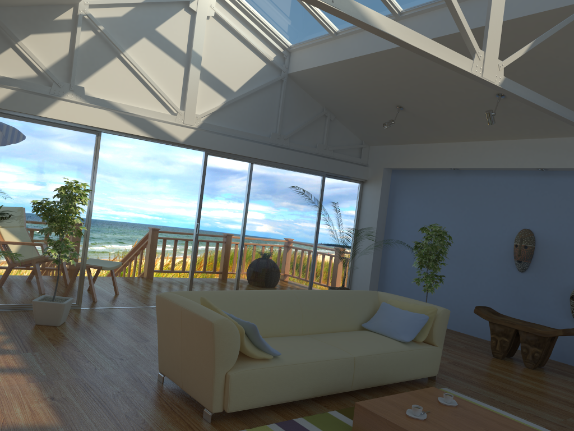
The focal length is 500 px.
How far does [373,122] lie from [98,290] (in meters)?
4.49

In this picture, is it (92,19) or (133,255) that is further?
(133,255)

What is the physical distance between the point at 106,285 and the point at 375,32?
5.80 metres

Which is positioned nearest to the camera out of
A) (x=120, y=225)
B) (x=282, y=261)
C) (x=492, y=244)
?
(x=492, y=244)

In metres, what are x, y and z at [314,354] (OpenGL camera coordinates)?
(0.20, -0.99, -3.52)

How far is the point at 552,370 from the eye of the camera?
526 cm

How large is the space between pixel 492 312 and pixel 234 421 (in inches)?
151

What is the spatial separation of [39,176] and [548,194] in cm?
577

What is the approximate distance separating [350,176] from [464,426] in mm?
5209

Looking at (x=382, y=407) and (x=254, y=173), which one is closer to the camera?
(x=382, y=407)

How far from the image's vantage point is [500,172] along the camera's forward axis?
645 cm

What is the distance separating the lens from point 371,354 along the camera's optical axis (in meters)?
3.80

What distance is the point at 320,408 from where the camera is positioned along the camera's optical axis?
3.46m

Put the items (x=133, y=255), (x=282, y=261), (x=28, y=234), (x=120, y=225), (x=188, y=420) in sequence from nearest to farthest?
(x=188, y=420)
(x=28, y=234)
(x=282, y=261)
(x=133, y=255)
(x=120, y=225)

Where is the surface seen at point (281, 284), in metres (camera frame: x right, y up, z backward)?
(-0.08, -0.99, -7.19)

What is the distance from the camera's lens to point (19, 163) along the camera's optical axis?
5065 mm

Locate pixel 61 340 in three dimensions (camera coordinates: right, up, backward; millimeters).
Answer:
(-1950, -1078, -4297)

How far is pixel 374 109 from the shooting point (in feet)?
22.5

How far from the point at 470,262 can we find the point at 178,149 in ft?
27.1

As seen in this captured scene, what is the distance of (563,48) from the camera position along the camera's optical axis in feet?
14.6

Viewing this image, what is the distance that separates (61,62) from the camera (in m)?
5.21

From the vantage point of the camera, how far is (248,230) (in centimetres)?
677

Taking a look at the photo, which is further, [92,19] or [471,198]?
[471,198]
